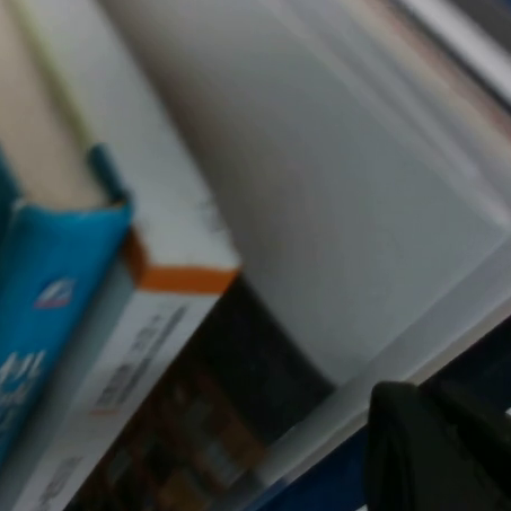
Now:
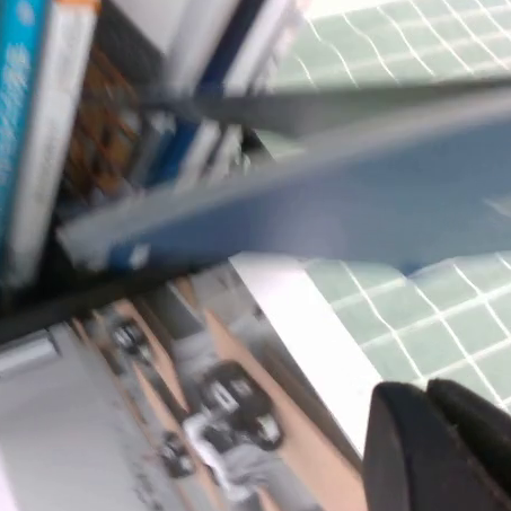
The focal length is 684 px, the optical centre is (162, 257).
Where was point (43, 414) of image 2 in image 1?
out of view
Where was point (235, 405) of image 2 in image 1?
out of view
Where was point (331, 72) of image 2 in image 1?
hidden
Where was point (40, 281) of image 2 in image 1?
out of view
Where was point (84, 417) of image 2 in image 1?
out of view
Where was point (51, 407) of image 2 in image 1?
out of view
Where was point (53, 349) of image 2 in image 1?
out of view
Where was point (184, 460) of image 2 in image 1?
out of view
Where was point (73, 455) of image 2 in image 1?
out of view
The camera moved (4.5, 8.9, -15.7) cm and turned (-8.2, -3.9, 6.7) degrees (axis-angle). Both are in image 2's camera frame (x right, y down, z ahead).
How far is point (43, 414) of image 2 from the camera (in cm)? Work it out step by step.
Match in image 1: out of view, so can't triangulate
Depth ~ 44.8 cm
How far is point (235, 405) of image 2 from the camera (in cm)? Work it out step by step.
Match in image 1: out of view, so can't triangulate
Depth ~ 42.2 cm
